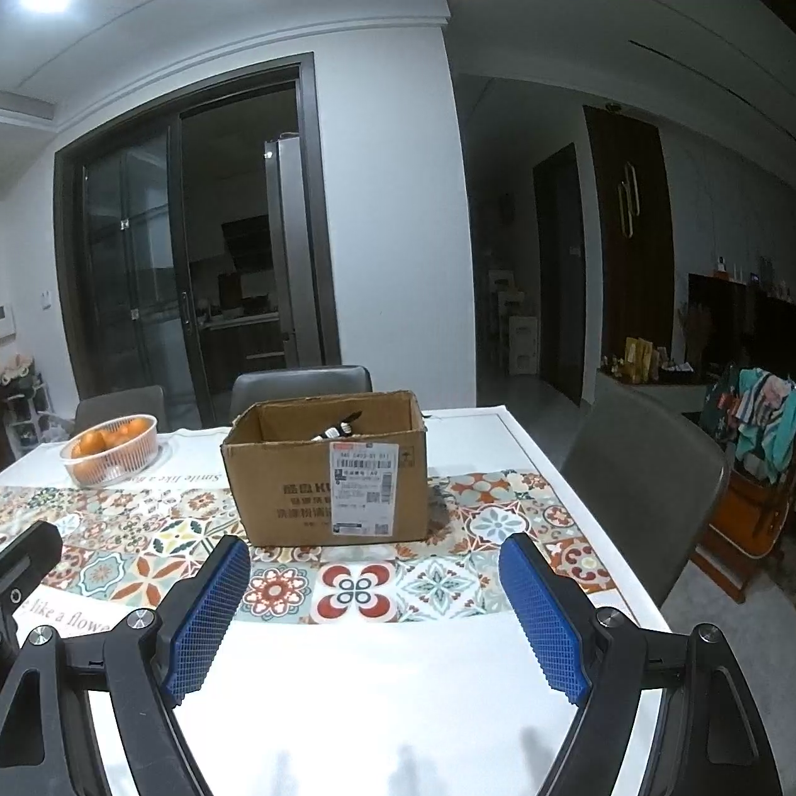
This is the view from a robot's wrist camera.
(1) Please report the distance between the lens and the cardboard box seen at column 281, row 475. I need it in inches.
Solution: 17.0 inches.
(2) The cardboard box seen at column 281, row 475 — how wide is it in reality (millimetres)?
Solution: 229 millimetres.
